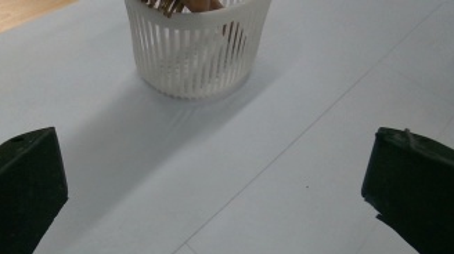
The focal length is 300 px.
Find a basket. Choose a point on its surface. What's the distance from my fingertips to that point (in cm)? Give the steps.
Where the fingertips would meet: pixel (208, 152), depth ≈ 10.8 cm
Basket: pixel (195, 49), depth ≈ 23.0 cm
Ahead = object depth - fingertip depth = 23.0 - 10.8 = 12.2 cm
Right of the fingertips ≈ -0.4 cm
Down from the fingertips ≈ -8.5 cm
Straight-line distance = sqrt(ahead^2 + right^2 + down^2) = sqrt(12.2^2 + (-0.4)^2 + (-8.5)^2) = 14.9 cm
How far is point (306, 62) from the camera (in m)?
0.328
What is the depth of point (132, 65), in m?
0.306
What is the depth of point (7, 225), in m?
0.064
